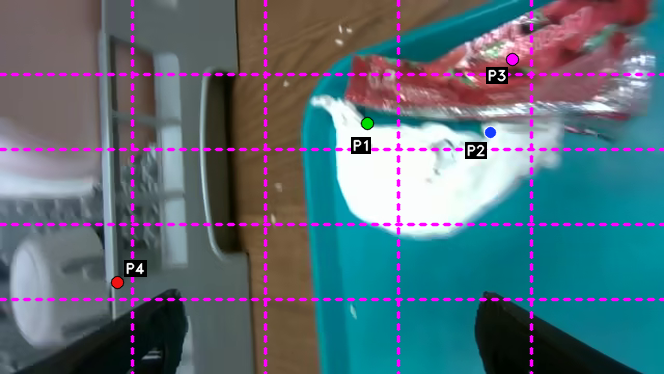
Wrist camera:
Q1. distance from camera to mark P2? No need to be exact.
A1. Approximately 6 inches.

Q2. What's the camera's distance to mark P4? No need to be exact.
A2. Approximately 8 inches.

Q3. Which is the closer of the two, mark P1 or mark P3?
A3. Mark P3.

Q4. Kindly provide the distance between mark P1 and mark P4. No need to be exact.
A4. Approximately 7 inches.

